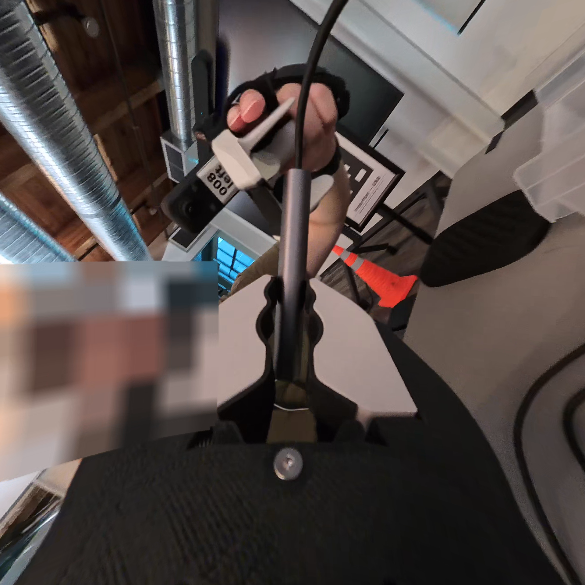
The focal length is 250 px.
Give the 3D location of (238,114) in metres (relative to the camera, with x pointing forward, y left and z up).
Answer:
(0.157, 0.035, 0.114)

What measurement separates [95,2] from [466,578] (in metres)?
3.602

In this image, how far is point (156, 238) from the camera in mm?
4582

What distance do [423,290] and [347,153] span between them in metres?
0.621

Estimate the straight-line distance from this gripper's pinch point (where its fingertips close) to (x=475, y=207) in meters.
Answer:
0.455

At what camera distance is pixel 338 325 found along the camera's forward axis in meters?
0.093

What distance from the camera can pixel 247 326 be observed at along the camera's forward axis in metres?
0.093

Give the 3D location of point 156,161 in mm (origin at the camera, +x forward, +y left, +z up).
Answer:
(3717, 2055, 1986)

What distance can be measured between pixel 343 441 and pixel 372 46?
107.85 inches

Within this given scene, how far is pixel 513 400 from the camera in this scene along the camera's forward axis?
21.7 centimetres

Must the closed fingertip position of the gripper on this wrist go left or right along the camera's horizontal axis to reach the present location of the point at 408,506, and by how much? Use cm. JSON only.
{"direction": "right", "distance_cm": 2.2}

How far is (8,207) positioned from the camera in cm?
182.7

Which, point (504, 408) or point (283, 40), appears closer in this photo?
point (504, 408)

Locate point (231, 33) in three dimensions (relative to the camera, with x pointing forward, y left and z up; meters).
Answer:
(1.217, 0.301, 1.283)

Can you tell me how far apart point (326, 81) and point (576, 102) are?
1.160ft

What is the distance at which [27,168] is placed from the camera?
212.9 cm

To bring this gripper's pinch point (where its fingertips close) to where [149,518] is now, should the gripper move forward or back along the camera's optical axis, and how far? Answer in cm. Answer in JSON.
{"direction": "back", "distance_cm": 10.2}

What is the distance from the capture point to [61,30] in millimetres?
2005

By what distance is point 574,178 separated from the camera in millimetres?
215

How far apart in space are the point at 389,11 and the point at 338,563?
3013mm

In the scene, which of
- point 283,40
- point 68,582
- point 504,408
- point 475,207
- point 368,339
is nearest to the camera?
point 68,582

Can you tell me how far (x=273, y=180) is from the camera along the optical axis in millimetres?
225

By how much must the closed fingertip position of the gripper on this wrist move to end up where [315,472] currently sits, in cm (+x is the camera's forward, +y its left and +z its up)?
(-9.6, -0.6, -4.2)

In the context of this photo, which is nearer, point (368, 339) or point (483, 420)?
point (368, 339)

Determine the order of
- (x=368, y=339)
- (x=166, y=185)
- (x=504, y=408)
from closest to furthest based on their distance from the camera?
1. (x=368, y=339)
2. (x=504, y=408)
3. (x=166, y=185)

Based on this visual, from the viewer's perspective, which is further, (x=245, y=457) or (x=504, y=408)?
(x=504, y=408)

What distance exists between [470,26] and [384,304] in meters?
2.122
